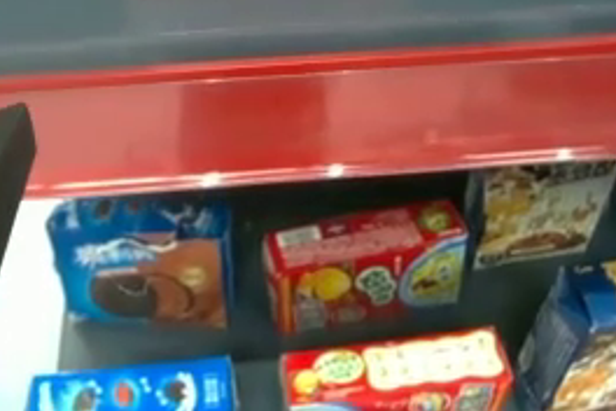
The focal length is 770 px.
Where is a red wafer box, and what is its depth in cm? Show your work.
Pixel: (416, 391)
Opposite edges: (288, 407), (513, 378)
Span in the image = √((513 − 288)² + (407 − 378)²) = 227 px
Real span ≈ 15.2 cm
Distance from the camera = focal length × real span ÷ span in the image = 770 × 15.2 ÷ 227 = 51.6 cm
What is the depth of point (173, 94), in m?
0.237
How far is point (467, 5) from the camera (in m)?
0.241
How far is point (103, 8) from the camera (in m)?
0.249
